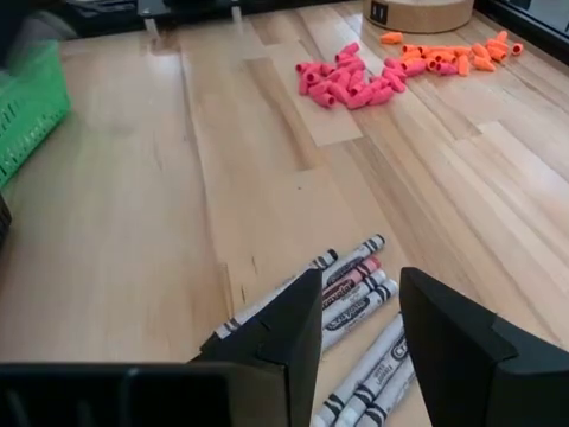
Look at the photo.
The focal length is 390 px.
1. How far must the jaws travel forward to reach the level of the green tray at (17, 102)?
A: 8 cm B: 5 cm C: 21 cm D: 13 cm
C
2. Which way is the green tray from the fingertips, left or right, and how far?
A: left 25 cm B: right 25 cm
A
3. Based on the hand-eye camera, up or down to aim at the green tray?
A: down B: up
B
